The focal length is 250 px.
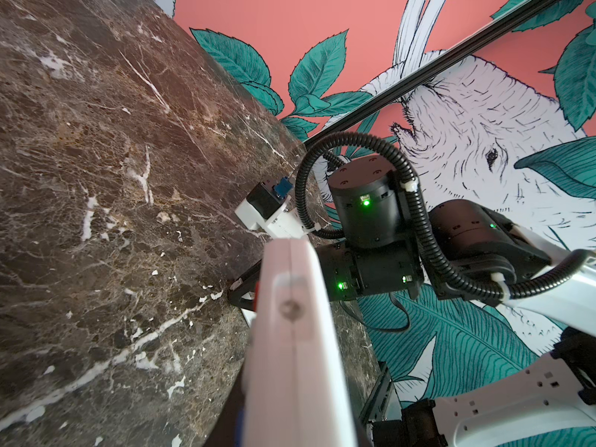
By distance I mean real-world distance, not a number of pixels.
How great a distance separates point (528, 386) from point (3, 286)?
1.768ft

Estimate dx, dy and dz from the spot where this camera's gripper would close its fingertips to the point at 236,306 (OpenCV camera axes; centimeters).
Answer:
(-7.0, 4.6, 20.9)

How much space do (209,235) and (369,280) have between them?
0.198 meters

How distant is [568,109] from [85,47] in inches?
38.90

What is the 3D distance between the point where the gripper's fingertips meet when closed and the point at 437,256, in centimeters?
16.0

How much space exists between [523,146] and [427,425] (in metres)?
0.678

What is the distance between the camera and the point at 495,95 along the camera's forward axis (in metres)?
0.730

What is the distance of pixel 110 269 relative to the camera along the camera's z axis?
200 mm

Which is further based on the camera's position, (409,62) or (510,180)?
(409,62)

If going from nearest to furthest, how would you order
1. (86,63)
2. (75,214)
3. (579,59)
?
(75,214) < (86,63) < (579,59)

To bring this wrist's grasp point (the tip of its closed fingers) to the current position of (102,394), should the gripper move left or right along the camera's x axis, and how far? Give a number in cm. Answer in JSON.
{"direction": "left", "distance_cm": 13.0}

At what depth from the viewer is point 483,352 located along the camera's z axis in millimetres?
678

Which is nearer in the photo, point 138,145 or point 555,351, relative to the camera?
point 138,145

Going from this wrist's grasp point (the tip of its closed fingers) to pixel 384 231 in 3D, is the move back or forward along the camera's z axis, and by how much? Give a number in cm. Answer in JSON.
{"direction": "forward", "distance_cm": 12.0}

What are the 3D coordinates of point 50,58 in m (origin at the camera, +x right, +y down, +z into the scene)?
(-0.229, -0.142, 0.214)

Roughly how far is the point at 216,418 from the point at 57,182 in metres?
0.224

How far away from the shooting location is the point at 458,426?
1.272ft

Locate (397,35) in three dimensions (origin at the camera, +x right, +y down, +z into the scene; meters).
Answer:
(0.265, -0.472, 0.673)

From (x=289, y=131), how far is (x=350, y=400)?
0.801 m

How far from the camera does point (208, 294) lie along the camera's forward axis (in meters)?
0.281

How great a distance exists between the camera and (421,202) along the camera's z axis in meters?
0.201

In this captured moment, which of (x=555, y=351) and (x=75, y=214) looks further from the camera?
(x=555, y=351)

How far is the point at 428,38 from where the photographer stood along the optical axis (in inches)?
28.15

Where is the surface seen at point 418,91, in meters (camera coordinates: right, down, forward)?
(0.390, -0.402, 0.829)

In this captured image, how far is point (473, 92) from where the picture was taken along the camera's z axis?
75.6 cm

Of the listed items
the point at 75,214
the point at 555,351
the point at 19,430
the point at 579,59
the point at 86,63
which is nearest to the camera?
the point at 19,430

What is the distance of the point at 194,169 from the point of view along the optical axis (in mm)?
336
